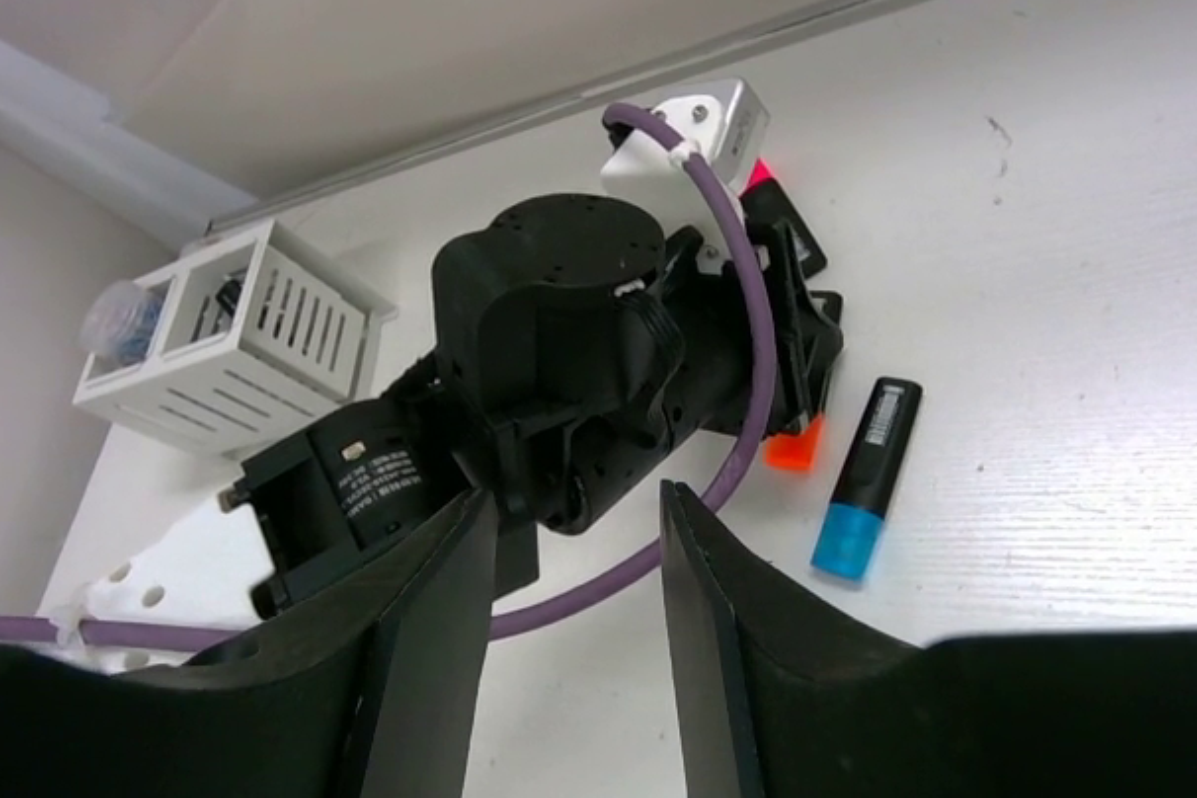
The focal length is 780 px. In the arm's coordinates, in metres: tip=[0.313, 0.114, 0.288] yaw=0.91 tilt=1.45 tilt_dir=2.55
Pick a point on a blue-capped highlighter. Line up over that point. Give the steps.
Blue-capped highlighter: pixel (874, 459)
Where the gripper would land: (885, 715)
Error right in the picture ≈ 0.021 m
Error up in the picture ≈ 0.114 m
Picture right, in the arm's axes = (cos(yaw), sin(yaw)) = (cos(0.91), sin(0.91)) = (0.614, 0.790)
Picture up, in the arm's axes = (-sin(yaw), cos(yaw)) = (-0.790, 0.614)
Move = error right × picture right + error up × picture up = 0.021 × (0.614, 0.790) + 0.114 × (-0.790, 0.614) = (-0.077, 0.087) m
Target = tip + move = (0.313, 0.114) + (-0.077, 0.087) = (0.236, 0.201) m
Distance to move = √((-0.077)² + 0.087²) = 0.116 m
Lined up already (within 0.02 m)? 0.116 ≥ 0.02, so no
